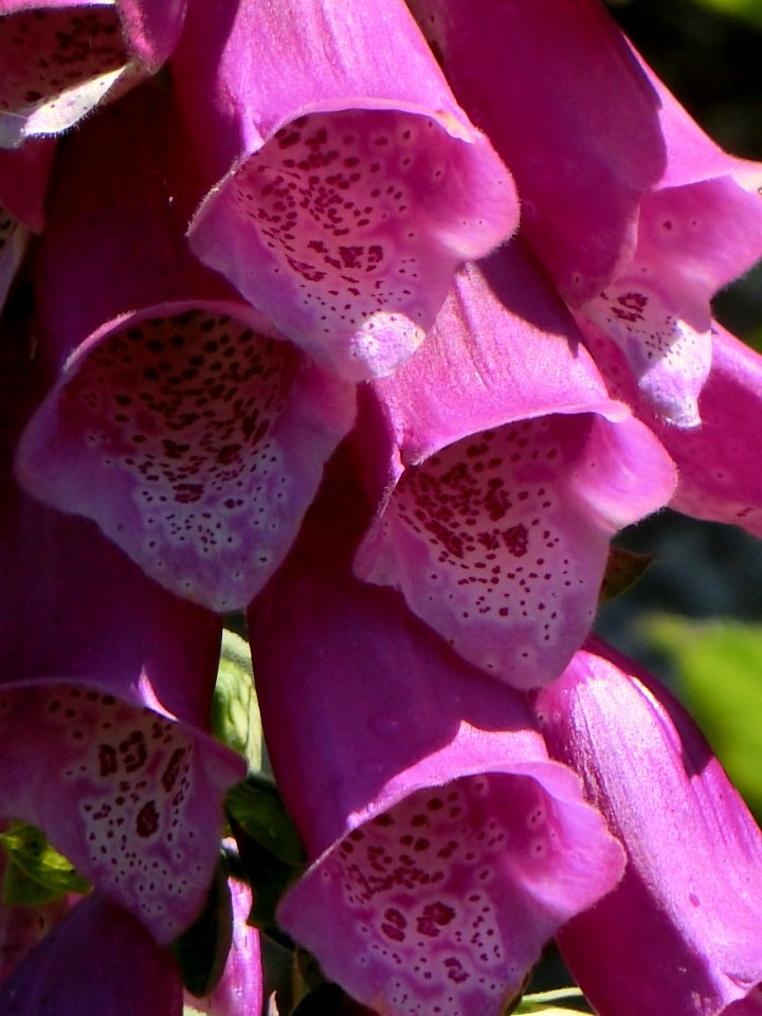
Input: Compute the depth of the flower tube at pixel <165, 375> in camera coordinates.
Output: approx. 19.9 centimeters
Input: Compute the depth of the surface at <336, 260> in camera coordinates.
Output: approx. 19.2 centimeters
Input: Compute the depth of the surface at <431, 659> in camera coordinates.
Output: approx. 20.0 centimeters
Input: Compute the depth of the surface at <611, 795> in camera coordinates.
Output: approx. 21.0 centimeters
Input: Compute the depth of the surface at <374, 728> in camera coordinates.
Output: approx. 19.7 centimeters
